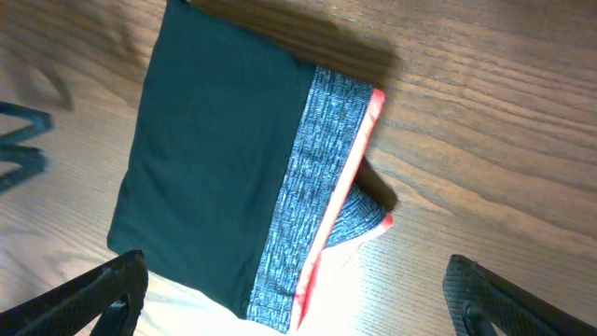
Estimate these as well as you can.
(1) Which is closer to where the photo was taken from, the clothes at (215, 159) or pixel (112, 303)? Tell me briefly.
Solution: Pixel (112, 303) is closer to the camera.
(2) Please tell me the depth of pixel (444, 240) as seen from the camera. Tell me briefly.
Solution: Roughly 23.5 centimetres from the viewpoint.
(3) Can you measure pixel (233, 87) to the clothes at (215, 159)? Tell me briefly.
Solution: About 5.3 centimetres, straight-line.
(4) I'd like the distance from the camera to pixel (573, 30). Tell me briefly.
Solution: 18.1 centimetres or so.
(5) Pixel (161, 195) is how far from the camera? Tell me briefly.
Solution: 23.6 centimetres or so.
(6) Depth to pixel (230, 32), please. Tell me briefly.
Solution: It's about 19.8 centimetres away.
(7) Find the real distance, not the image one, between pixel (444, 240) and pixel (112, 303). Tell me briefly.
Solution: Roughly 22.8 centimetres.
